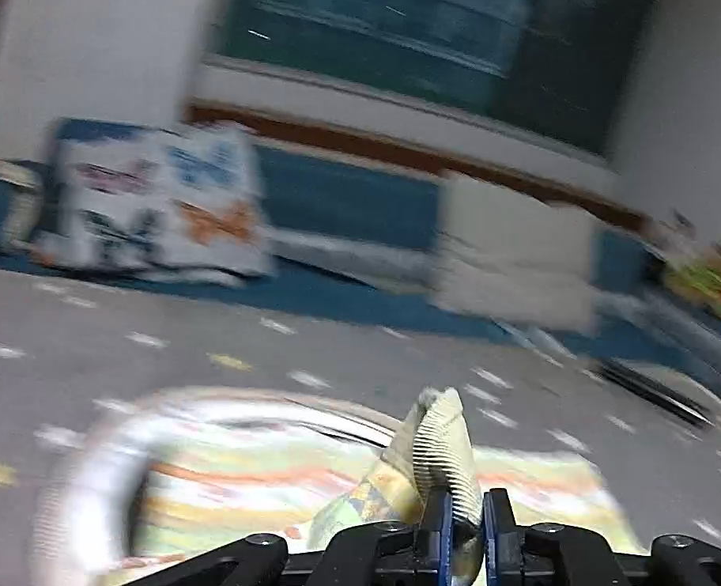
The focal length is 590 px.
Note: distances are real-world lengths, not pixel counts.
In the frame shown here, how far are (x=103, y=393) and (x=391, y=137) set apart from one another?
7.383ft

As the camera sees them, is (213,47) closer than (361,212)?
No

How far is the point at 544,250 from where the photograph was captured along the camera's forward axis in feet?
6.368

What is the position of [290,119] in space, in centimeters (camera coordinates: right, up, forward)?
(-29.1, 68.2, 224.8)

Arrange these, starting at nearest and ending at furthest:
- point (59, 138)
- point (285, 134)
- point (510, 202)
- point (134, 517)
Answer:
1. point (134, 517)
2. point (59, 138)
3. point (510, 202)
4. point (285, 134)

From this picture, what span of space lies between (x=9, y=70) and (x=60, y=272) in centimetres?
94.3

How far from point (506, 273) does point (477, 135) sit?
970 millimetres

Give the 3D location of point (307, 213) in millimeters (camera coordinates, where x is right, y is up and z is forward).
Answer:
(-176, 262, 1920)

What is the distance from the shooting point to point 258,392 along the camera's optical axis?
0.482m

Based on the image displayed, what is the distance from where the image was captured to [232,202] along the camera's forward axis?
1.690 m

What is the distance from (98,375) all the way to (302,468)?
0.630ft

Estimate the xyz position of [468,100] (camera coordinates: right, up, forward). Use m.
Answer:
(0.496, 0.947, 2.738)

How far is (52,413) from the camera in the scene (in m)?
0.382

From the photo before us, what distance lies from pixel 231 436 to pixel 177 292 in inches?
45.56

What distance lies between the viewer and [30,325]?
49.6cm

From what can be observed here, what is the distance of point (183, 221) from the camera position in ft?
5.227

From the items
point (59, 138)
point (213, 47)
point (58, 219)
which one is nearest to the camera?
point (58, 219)

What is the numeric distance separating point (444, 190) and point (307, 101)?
851mm

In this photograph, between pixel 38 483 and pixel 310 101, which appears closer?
pixel 38 483

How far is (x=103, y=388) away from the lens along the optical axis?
0.430 m

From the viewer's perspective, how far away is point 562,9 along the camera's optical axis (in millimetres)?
2607

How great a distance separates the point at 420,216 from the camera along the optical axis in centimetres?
198.8

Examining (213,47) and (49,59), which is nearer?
(49,59)
